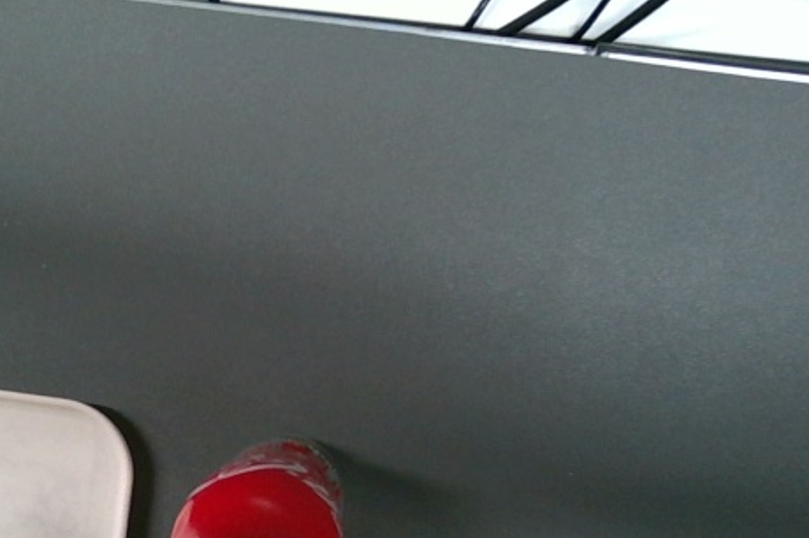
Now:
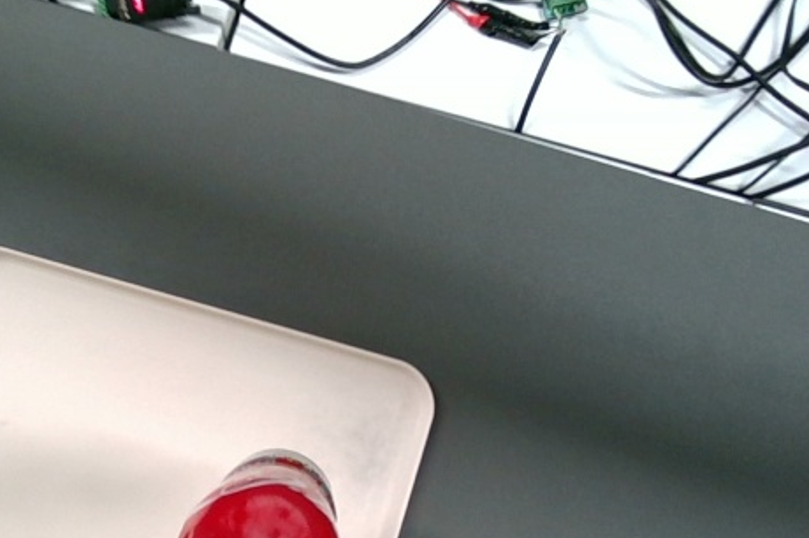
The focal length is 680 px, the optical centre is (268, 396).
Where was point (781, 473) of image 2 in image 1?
[691, 482]
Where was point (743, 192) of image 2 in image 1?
[580, 37]
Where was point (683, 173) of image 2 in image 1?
[481, 22]
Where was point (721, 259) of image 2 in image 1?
[554, 152]
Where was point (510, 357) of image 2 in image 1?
[245, 365]
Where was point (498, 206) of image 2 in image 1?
[190, 127]
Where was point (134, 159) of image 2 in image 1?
out of view
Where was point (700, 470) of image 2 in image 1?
[564, 496]
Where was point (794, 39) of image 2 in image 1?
out of view
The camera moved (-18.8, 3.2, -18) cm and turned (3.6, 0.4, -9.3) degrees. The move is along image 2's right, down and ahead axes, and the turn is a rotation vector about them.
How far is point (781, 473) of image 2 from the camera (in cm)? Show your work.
In image 1: (691, 482)
Lens distortion: small
Corrected for the turn = (691, 482) rotated by (-3.6, -0.4, 9.3) degrees = (667, 593)
Parallax in y = 593 - 473 = 120 px
Pixels from centre = 593 - 396 = 197 px
Depth = (focal length * move down - pixels from centre * move ahead) / parallax = (680 * 3.2 - 197 * (-18)) / 120 = (2176 - (-3546)) / 120 = 5722 / 120 = 47.7 cm
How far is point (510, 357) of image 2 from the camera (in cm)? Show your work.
In image 1: (245, 365)
Lens distortion: small
Corrected for the turn = (245, 365) rotated by (-3.6, -0.4, 9.3) degrees = (242, 404)
Parallax in x = 242 - 510 = -268 px
Pixels from centre = 242 - 268 = -26 px
Depth = (focal length * move right - pixels from centre * move ahead) / parallax = (680 * (-18.8) - (-26) * (-18)) / (-268) = (-12784 - 468) / (-268) = -13252 / (-268) = 49.4 cm
